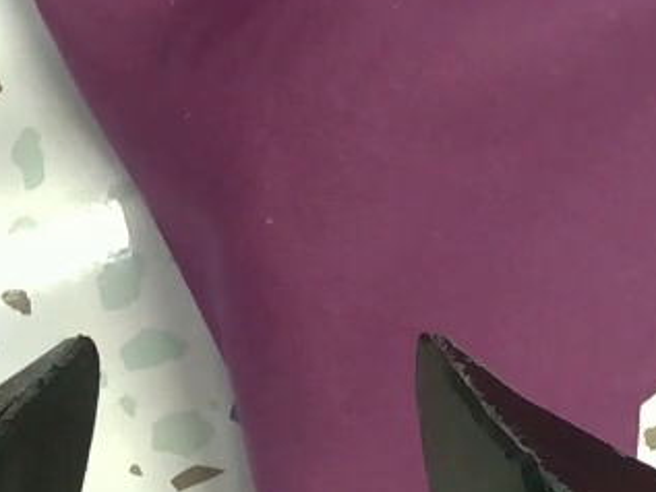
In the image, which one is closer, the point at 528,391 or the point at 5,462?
the point at 5,462

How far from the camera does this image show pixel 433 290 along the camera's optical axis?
0.760 ft

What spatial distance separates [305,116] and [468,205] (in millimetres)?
59

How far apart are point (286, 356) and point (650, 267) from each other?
14.8cm

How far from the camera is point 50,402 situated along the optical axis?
0.117 metres

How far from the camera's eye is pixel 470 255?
23.7 centimetres

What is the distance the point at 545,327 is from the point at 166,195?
0.130 metres

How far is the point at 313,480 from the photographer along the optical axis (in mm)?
226

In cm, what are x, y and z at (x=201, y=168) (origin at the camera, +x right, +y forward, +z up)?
(-3.1, 19.8, 1.9)

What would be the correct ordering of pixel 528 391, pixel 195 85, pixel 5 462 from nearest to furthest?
pixel 5 462
pixel 195 85
pixel 528 391

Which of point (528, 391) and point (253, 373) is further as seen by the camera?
point (528, 391)

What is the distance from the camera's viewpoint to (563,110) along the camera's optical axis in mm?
245

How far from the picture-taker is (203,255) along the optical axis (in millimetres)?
218

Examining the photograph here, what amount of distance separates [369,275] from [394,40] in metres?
0.063

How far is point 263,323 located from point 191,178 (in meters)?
0.042

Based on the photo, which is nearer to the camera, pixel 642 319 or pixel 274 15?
pixel 274 15

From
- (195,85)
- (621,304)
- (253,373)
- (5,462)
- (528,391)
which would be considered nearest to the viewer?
(5,462)

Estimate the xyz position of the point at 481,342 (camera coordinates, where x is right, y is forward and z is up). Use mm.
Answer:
(46, 247, -29)

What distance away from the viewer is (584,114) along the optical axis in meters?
0.250

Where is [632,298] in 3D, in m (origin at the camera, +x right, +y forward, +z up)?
(0.107, 0.288, -0.018)

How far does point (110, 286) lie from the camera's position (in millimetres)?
235

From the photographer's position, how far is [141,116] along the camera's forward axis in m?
0.199
